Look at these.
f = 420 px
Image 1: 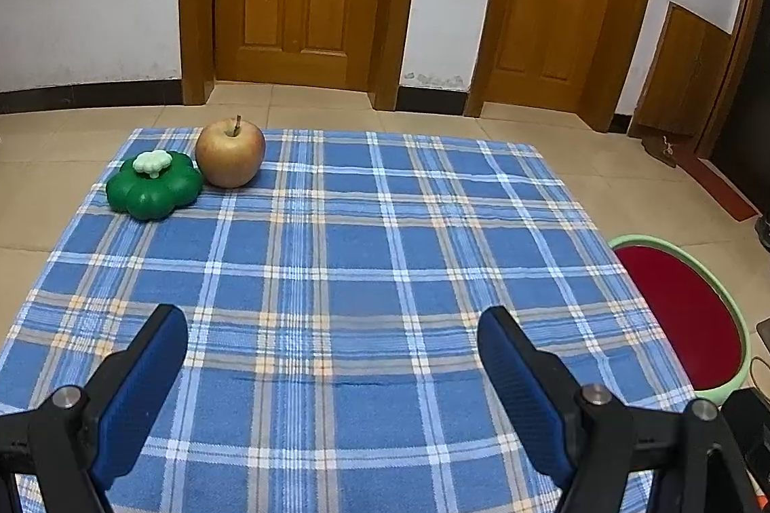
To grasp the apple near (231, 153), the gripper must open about 2.7 in.
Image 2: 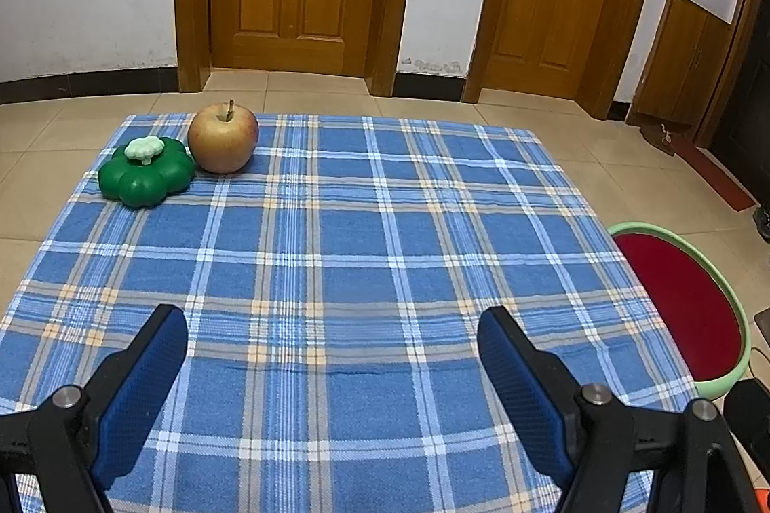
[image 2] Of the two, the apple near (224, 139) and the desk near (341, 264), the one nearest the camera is the desk.
